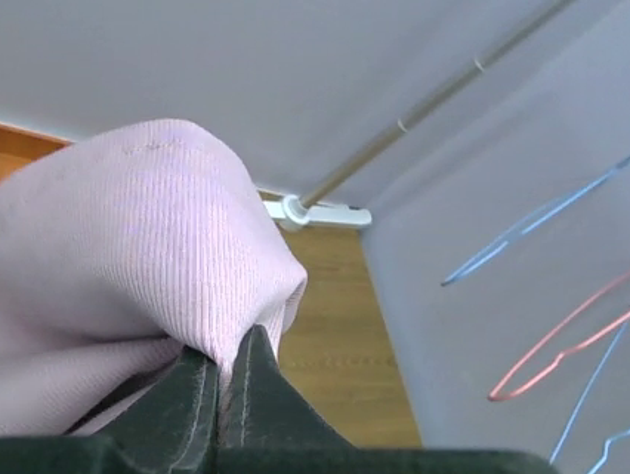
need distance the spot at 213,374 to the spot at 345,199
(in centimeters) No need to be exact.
Around 96 cm, point to point.
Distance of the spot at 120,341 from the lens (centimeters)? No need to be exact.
About 14 cm from the camera.
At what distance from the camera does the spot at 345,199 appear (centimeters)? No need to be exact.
I'd estimate 106 cm.
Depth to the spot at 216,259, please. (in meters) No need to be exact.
Depth: 0.13 m.
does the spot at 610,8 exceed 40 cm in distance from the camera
yes
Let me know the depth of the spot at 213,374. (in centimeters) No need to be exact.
Its depth is about 10 cm.
